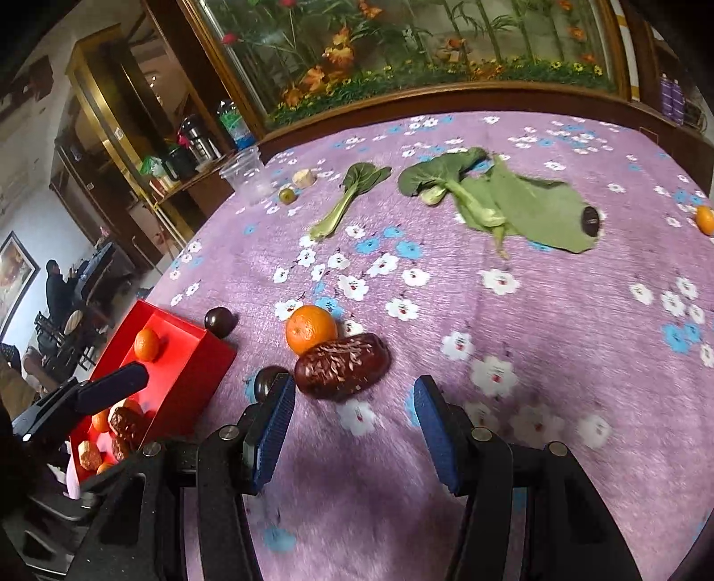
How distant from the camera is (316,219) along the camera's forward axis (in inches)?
11.69

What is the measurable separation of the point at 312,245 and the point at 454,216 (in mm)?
139

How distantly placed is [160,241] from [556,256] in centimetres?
447.9

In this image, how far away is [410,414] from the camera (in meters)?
0.131

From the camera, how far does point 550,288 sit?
0.144m

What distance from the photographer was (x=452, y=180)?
0.232 meters

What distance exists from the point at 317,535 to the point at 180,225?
7.538 ft

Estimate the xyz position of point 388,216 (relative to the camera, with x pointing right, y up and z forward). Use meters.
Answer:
(0.034, 0.087, 0.249)

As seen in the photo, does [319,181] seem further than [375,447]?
Yes

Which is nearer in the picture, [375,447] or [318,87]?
[375,447]

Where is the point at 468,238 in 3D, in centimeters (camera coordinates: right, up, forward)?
(8.9, 5.4, 19.3)

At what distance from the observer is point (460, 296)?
16.4 cm

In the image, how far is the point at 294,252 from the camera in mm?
271

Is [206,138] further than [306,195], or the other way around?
[206,138]

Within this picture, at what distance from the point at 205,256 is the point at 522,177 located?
0.431 m

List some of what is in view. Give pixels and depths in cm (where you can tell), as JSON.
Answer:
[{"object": "dark plum", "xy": [268, 380]}, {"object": "small green fruit", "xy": [287, 195], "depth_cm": 35.1}, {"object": "dark round fruit", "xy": [591, 220]}, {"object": "big wrinkled red date", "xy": [342, 365], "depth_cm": 13.8}, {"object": "mandarin", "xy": [311, 329], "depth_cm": 15.9}]

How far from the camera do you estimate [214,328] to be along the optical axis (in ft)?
0.719

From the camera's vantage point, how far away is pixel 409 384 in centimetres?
14.2
